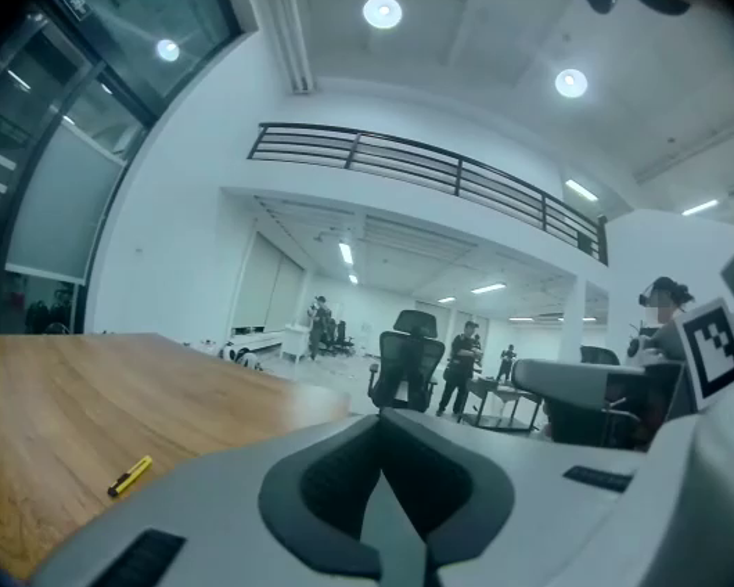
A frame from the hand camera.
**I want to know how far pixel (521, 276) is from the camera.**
Close to 3206 millimeters.

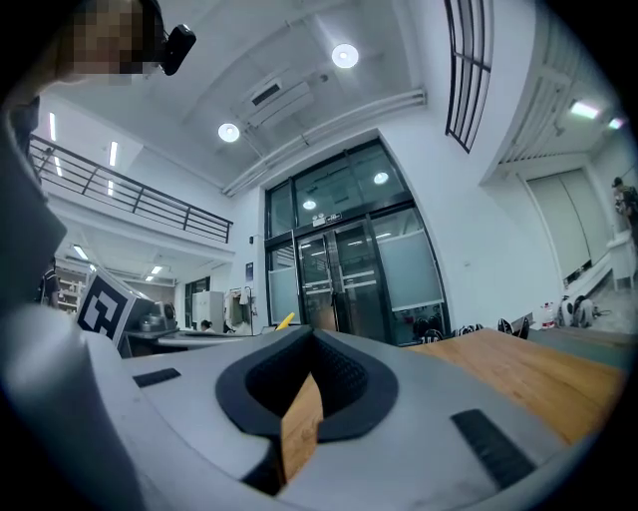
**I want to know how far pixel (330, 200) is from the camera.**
Close to 3120 millimeters.

